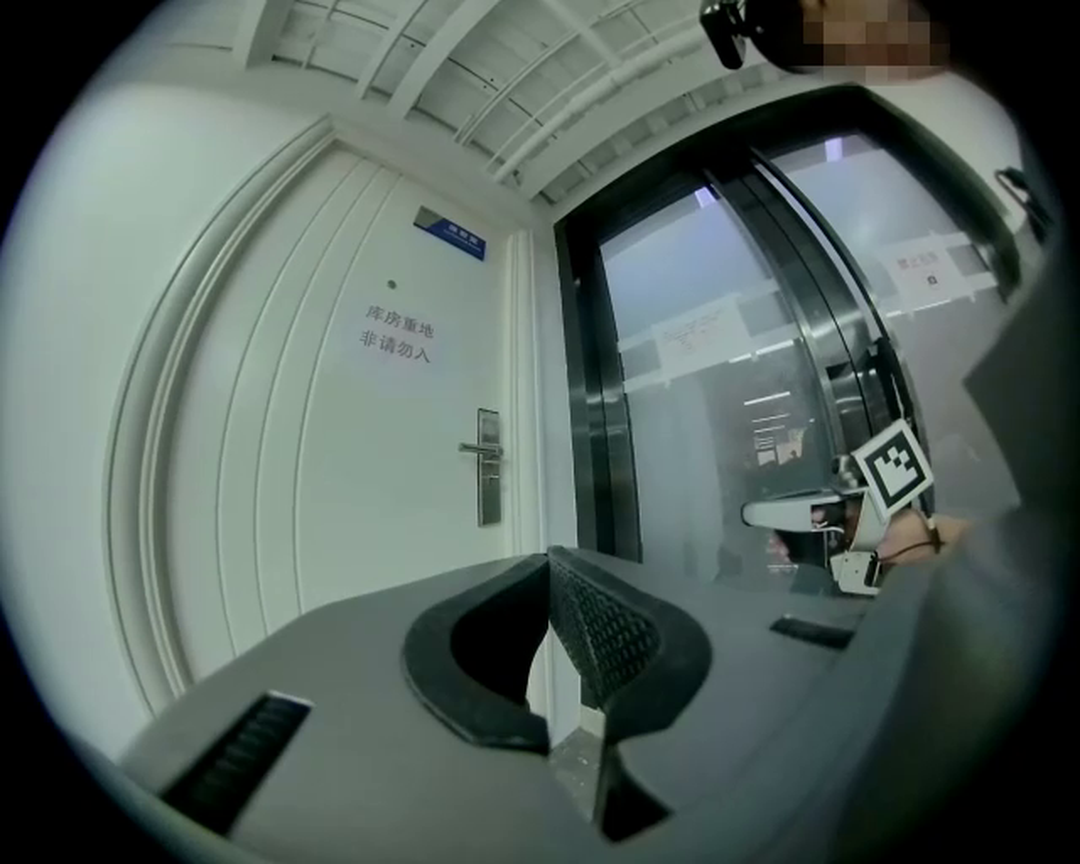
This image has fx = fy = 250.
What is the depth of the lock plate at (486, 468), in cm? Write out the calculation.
Real size: about 33.2 cm
Edges: (480, 409), (480, 525)
Size in pixels = 525 - 409 = 116 px
Distance from the camera = focal length * real size / size in pixels = 250 * 33.2 / 116 = 71.6 cm
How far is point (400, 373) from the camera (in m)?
0.58
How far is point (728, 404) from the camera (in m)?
0.71
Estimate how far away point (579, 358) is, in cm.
102.4
